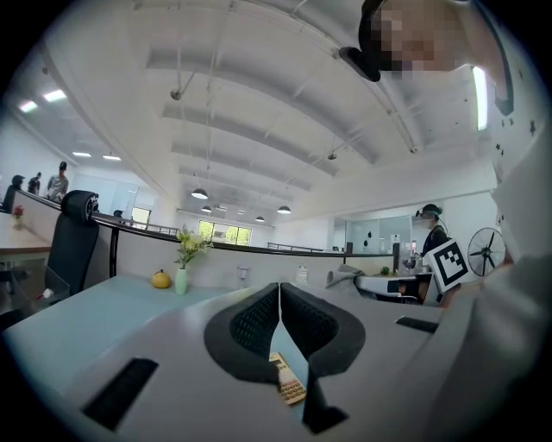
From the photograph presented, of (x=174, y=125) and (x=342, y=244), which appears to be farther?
(x=342, y=244)

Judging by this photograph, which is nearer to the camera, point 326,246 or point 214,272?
point 214,272

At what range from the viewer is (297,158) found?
363.8cm

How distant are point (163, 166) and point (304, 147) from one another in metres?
4.361

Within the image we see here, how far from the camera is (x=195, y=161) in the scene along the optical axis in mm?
3968

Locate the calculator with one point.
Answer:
[289,386]

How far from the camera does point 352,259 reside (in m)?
1.244

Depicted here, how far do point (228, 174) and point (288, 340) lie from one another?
18.053ft

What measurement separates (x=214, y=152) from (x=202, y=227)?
3.116m

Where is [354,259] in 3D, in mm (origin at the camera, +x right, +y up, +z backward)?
(850, -434, -1265)

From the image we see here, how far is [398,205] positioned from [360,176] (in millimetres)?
1523

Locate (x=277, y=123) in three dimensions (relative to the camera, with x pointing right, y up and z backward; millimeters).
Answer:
(9, 2297, -2707)

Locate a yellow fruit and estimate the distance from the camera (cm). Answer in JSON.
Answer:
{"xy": [160, 279], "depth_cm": 47.4}

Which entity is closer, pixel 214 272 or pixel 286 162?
pixel 214 272

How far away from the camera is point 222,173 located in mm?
4854

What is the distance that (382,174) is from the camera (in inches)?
120.52

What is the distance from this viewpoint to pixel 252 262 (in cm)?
78.7

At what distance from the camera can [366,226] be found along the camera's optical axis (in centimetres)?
471.2

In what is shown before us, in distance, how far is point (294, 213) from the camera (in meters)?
6.118
